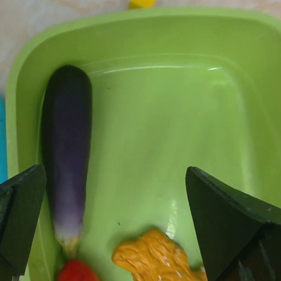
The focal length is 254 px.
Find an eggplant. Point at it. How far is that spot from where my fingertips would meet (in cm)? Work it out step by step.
Where the fingertips would meet: at (113, 173), depth ≈ 14.9 cm
Eggplant: at (66, 152), depth ≈ 24.5 cm
Ahead = object depth - fingertip depth = 24.5 - 14.9 = 9.6 cm
Right of the fingertips ≈ -4.5 cm
Down from the fingertips ≈ -0.8 cm
Straight-line distance = √(ahead² + right² + down²) = √(9.6² + (-4.5)² + (-0.8)²) = 10.6 cm
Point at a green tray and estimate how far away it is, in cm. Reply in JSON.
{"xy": [224, 118], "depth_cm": 30.1}
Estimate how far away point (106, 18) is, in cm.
21.5
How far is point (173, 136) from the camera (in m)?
0.29
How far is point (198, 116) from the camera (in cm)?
29.8
